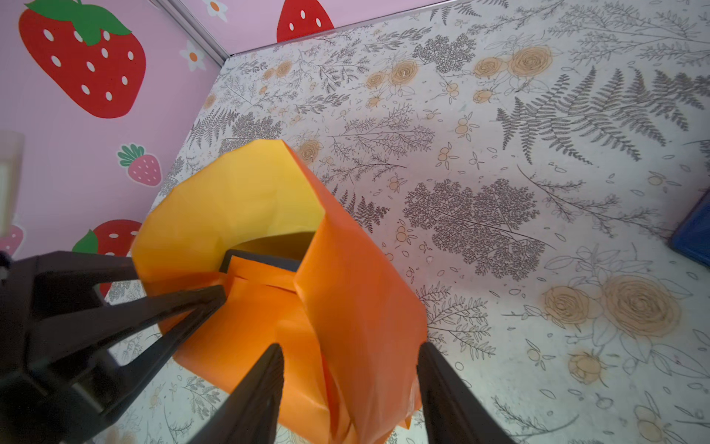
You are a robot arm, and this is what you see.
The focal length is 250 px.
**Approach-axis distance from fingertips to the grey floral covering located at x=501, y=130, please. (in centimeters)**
21.4 centimeters

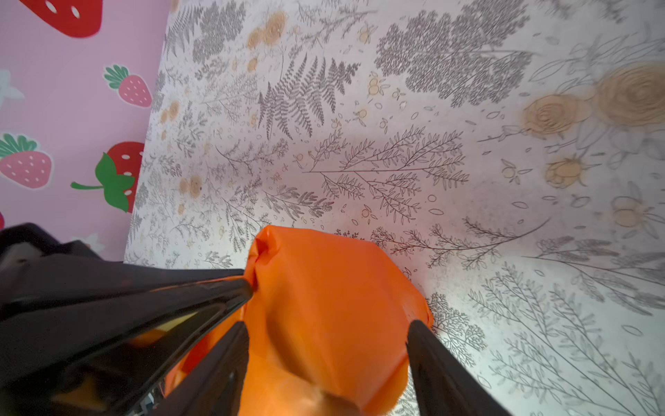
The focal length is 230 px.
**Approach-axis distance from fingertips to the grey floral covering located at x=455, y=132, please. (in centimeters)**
14.1 centimeters

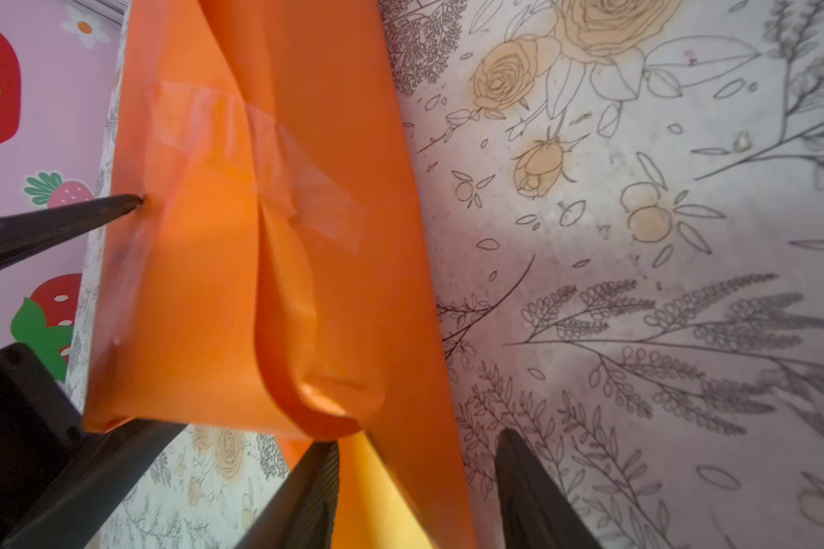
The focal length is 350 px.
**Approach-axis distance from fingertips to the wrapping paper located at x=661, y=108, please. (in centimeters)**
5.0 centimeters

